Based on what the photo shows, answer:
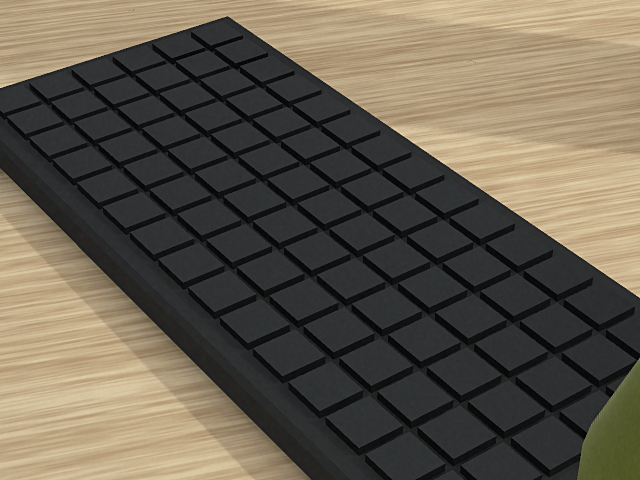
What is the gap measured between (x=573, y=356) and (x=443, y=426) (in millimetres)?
52

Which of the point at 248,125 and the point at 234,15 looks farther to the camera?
the point at 234,15

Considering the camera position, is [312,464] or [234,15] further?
[234,15]

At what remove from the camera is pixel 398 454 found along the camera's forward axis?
0.406 metres

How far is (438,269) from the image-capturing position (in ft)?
1.565

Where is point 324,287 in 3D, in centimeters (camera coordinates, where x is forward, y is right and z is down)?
(47.3, 0.1, 1.6)

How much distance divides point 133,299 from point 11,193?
0.285 feet

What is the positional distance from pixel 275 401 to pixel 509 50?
10.41 inches

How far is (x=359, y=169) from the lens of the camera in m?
0.526

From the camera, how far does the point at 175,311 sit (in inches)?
18.26

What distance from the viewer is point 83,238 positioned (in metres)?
0.505

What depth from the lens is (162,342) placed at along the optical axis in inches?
18.60

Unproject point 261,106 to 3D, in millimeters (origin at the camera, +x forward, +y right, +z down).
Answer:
(563, -23, -52)

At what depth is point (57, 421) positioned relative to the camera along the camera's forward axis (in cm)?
44.2

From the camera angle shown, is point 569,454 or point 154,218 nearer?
point 569,454

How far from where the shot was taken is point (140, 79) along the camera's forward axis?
1.906 feet

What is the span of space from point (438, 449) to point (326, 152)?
0.525ft
